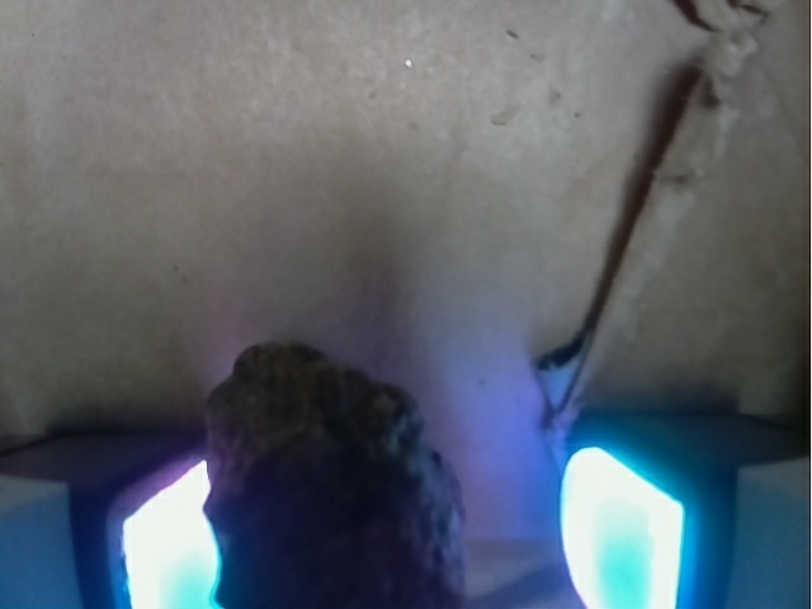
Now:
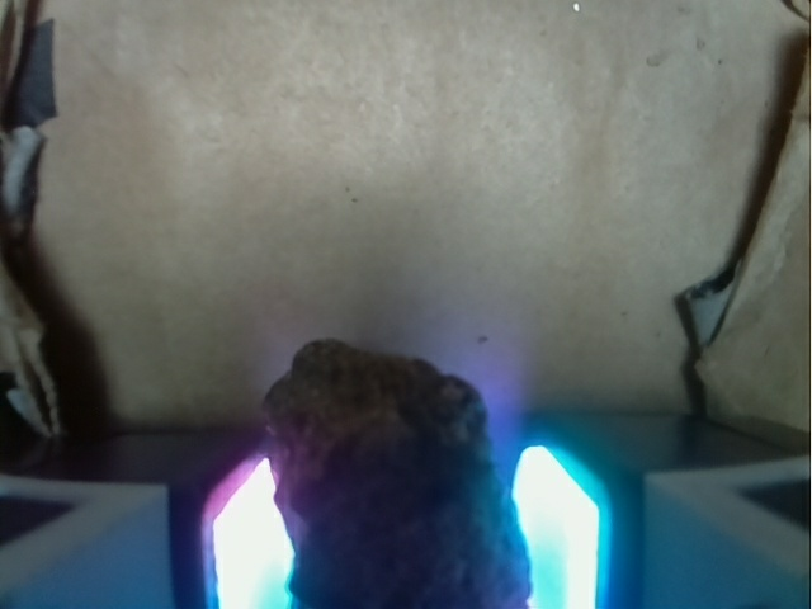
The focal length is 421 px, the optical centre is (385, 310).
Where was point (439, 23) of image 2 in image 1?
[254, 87]
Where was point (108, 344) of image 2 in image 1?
out of view
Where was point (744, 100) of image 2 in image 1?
[606, 156]
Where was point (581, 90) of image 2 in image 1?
[417, 156]
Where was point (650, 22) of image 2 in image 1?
[495, 74]
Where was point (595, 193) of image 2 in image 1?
[439, 264]
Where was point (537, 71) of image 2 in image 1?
[367, 138]
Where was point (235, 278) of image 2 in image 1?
[66, 361]
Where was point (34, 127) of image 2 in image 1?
out of view
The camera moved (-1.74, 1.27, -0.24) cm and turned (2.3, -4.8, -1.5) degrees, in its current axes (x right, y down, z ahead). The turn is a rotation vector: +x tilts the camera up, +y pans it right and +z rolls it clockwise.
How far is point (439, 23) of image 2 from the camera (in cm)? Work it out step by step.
Match in image 1: (254, 87)
Lens distortion: too large to triangulate
Depth by eye ~ 5.2 cm
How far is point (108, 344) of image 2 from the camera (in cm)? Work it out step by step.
Match in image 1: out of view, so can't triangulate
Depth by eye ~ 6.1 cm
